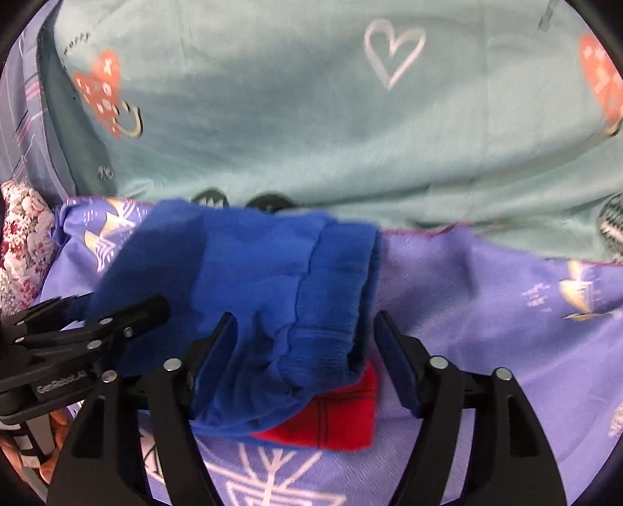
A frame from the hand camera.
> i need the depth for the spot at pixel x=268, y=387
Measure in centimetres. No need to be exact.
The depth is 10 centimetres.
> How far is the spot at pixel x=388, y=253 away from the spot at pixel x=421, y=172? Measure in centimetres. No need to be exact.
Looks like 7 centimetres.
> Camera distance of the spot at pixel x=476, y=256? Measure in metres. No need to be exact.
Maybe 0.15 metres.
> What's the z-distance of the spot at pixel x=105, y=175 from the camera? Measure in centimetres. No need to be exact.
It's 32 centimetres away.
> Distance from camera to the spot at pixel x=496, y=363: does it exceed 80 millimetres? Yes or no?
yes
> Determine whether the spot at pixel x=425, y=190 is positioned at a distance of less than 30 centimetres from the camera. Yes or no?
yes
